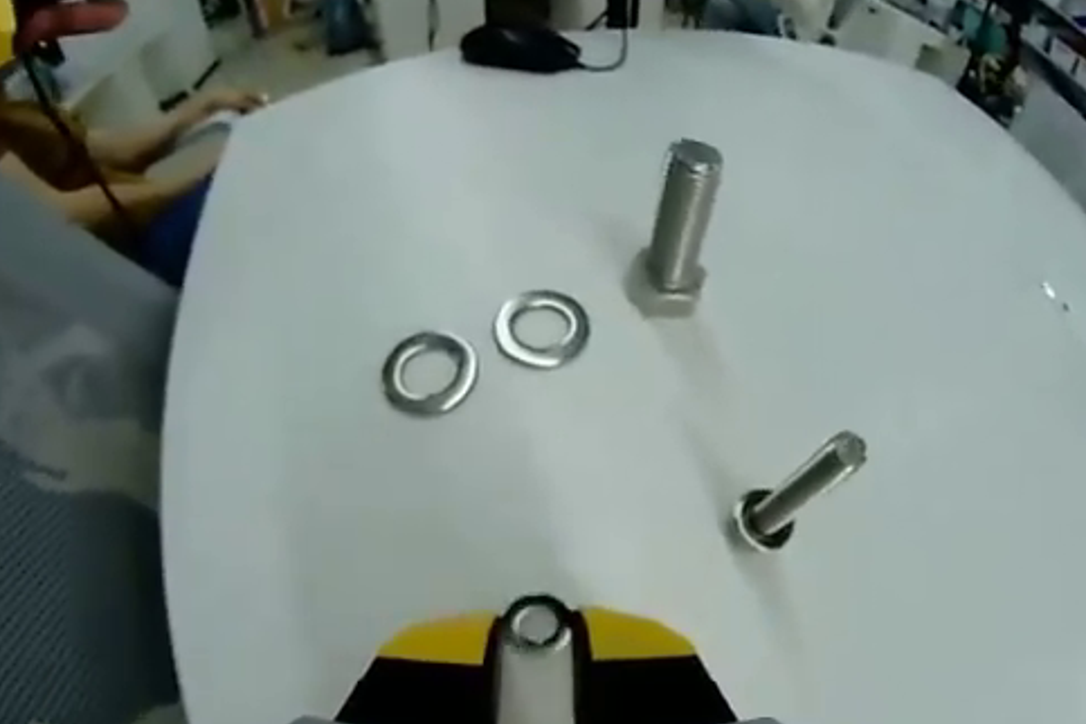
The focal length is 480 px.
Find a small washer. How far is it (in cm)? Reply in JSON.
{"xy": [549, 358], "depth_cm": 17.2}
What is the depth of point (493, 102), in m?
0.293
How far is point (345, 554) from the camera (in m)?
0.140
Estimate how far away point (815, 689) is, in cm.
10.6
